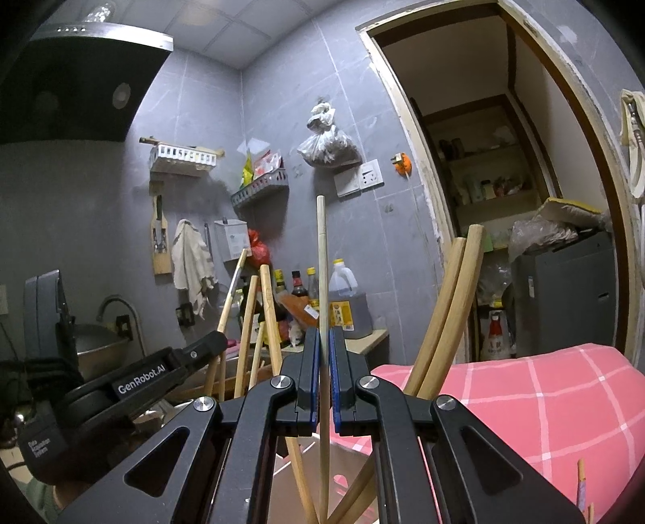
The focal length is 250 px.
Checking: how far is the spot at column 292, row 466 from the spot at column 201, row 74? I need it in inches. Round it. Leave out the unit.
61
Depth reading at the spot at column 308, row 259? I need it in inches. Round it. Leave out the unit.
37
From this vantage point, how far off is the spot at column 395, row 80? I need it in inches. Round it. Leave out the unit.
26
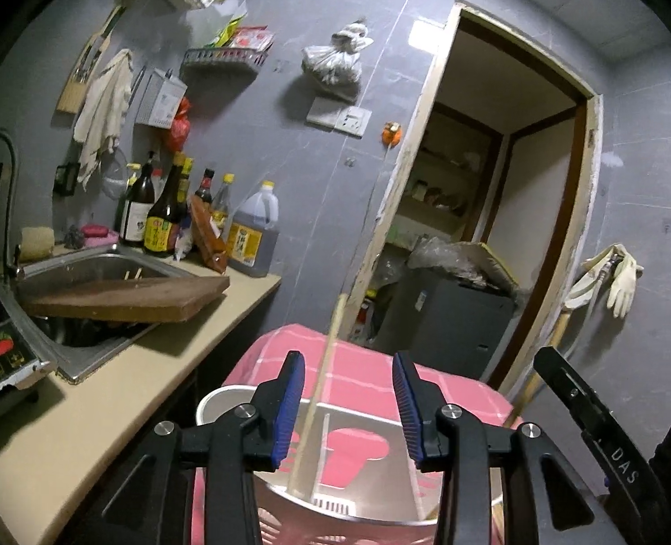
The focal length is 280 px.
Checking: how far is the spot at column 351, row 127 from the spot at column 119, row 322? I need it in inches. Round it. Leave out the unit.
28
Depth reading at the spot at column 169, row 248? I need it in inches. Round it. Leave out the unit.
25
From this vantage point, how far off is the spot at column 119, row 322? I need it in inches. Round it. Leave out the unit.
12
